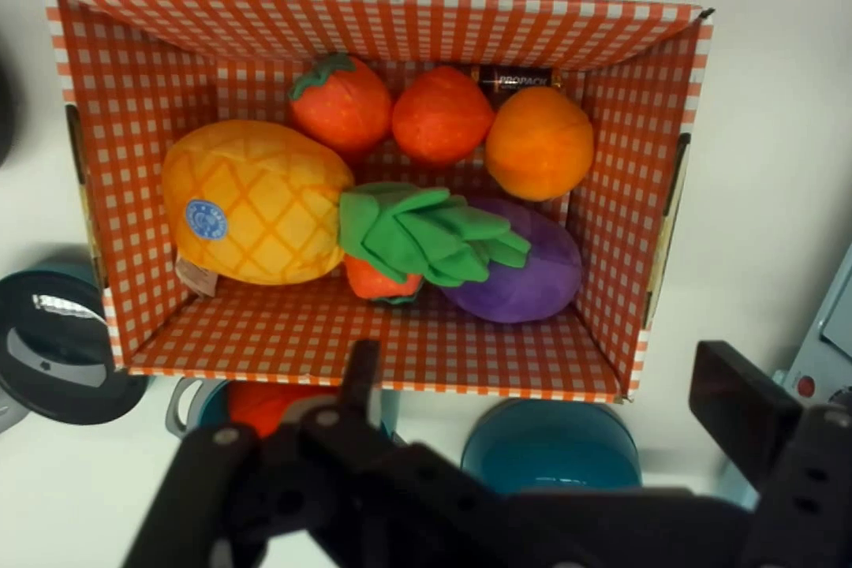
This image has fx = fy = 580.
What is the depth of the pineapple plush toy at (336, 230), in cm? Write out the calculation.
Real span ≈ 15.9 cm
Opposite edges: (163, 167), (473, 281)
Span in pixels = √((473 - 163)² + (281 - 167)²) = 330 px
Distance from the camera = focal length × real span / span in pixels = 580 × 15.9 / 330 = 27.9 cm
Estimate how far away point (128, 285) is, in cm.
28.9
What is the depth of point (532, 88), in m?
0.300
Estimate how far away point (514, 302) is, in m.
0.296
